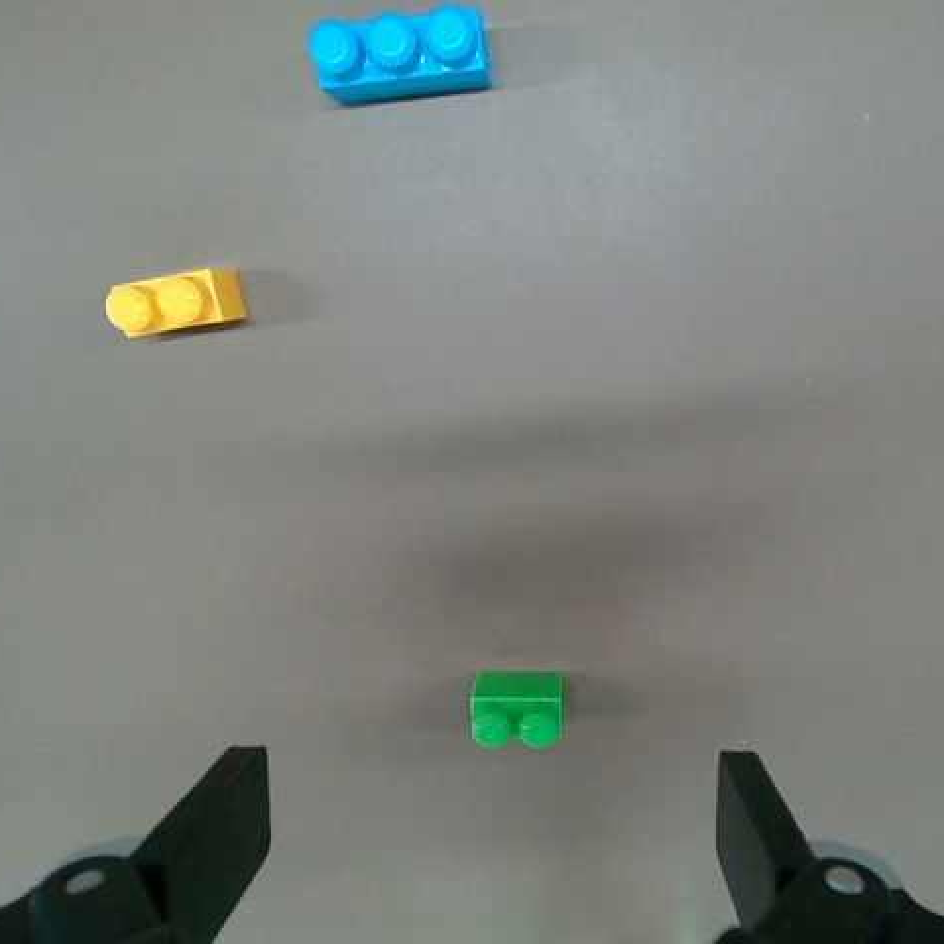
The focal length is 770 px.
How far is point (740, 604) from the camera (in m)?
0.54
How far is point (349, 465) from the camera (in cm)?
51.3
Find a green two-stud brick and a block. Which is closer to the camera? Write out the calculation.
Green two-stud brick: pixel (510, 703), depth ≈ 51.8 cm
Block: pixel (388, 58), depth ≈ 40.7 cm
Comparison: 40.7 < 51.8
Closer: block
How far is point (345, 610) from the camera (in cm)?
54.3
